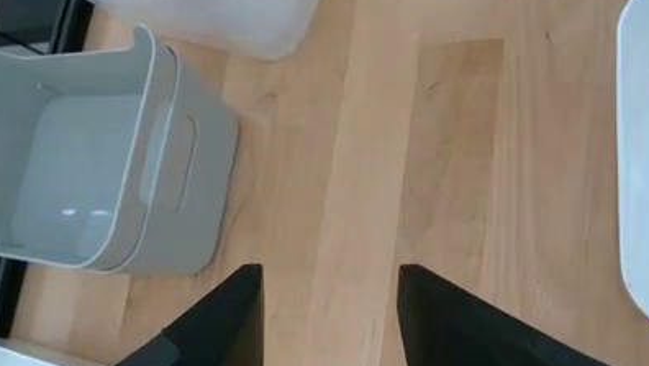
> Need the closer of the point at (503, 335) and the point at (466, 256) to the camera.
point at (503, 335)
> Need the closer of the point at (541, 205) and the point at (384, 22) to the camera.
point at (541, 205)
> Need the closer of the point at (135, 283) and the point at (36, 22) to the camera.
point at (135, 283)
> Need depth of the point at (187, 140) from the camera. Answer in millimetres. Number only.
304
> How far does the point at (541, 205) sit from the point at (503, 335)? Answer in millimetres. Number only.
225
